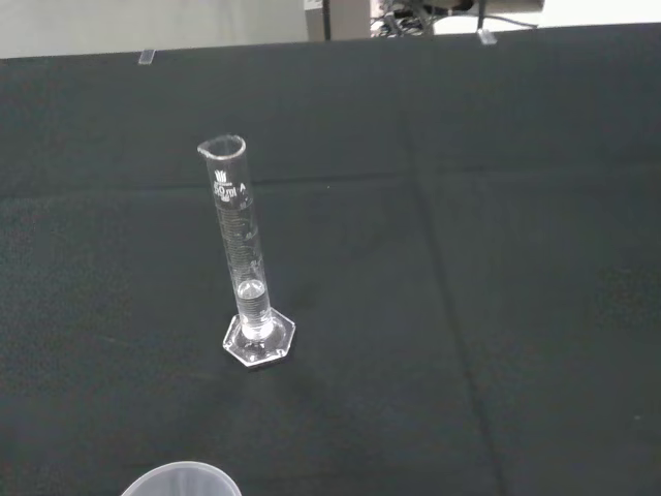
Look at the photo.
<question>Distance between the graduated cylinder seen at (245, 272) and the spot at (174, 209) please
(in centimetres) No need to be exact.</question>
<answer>23cm</answer>
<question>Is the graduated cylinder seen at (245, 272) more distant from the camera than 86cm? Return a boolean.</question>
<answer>false</answer>
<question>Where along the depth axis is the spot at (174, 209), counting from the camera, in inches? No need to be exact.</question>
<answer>26in</answer>
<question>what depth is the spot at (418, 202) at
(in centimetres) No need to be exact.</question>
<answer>67cm</answer>
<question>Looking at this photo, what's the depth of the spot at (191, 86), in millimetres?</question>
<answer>857mm</answer>
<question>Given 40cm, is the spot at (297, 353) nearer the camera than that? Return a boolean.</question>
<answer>false</answer>
